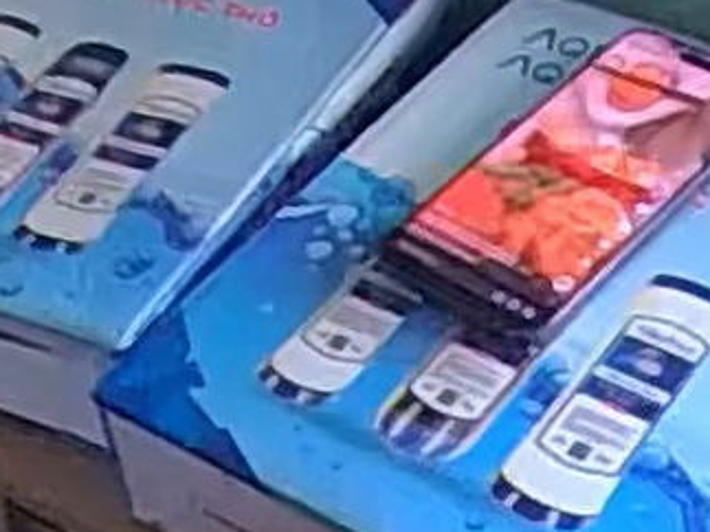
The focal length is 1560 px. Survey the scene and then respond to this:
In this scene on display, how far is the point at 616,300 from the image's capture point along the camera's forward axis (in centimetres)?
52.8

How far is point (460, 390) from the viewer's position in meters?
0.516

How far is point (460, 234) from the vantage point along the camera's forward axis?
0.557m

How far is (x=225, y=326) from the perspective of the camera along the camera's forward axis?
558mm

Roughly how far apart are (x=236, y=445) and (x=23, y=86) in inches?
9.06

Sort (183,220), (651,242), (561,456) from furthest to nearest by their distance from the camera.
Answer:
(183,220) → (651,242) → (561,456)

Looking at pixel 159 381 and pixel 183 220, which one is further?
pixel 183 220

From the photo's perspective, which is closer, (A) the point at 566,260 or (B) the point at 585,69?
(A) the point at 566,260

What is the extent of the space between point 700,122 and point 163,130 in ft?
0.712

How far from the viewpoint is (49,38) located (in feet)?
2.273

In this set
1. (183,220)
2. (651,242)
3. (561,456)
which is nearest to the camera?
(561,456)

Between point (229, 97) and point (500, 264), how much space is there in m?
0.166

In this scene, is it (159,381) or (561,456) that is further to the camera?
(159,381)

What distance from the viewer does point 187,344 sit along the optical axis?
1.814 ft

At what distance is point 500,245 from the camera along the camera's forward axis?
21.50 inches

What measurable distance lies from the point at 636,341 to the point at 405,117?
0.164m

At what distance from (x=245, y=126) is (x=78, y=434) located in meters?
0.138

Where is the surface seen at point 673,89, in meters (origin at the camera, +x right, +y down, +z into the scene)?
(0.124, -0.069, 0.597)

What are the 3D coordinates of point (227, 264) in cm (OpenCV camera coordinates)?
(-4.7, 0.0, 58.4)

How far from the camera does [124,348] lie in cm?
55.5

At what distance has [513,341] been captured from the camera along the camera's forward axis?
523mm

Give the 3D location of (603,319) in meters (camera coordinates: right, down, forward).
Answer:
(0.084, 0.018, 0.523)

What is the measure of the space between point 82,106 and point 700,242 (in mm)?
266
